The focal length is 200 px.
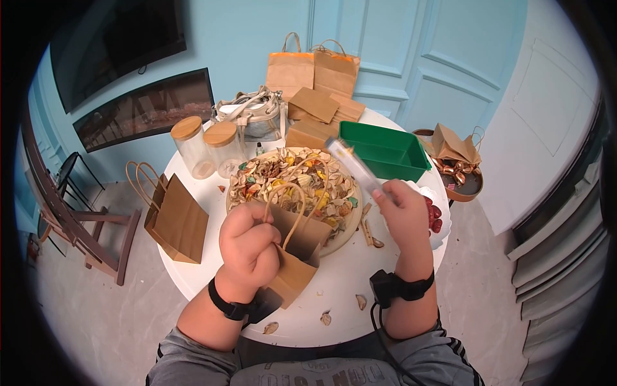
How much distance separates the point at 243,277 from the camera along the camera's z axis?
0.18m

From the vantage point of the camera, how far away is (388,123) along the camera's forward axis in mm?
706

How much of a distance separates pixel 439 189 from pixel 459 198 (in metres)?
0.33

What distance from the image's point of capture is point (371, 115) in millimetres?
731

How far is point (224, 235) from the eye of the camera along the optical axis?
184mm

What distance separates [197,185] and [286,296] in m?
0.38

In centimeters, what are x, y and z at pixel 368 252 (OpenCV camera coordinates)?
(11.2, 14.5, 38.5)

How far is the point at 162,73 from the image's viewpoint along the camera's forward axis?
58.3 cm

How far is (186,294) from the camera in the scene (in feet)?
0.94

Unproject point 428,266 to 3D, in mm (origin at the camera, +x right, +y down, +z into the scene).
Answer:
(167, 122, 237)

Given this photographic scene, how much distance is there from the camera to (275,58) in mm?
709

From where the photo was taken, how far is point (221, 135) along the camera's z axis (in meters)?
0.40

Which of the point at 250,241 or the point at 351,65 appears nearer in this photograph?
the point at 250,241

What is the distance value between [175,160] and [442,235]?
78.0 cm

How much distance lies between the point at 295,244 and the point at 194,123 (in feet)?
1.18

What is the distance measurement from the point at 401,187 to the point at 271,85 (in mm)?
706

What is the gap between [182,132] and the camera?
36.9 centimetres

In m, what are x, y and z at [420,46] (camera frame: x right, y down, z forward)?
(0.513, -0.662, 0.682)

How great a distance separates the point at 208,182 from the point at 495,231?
1746 millimetres
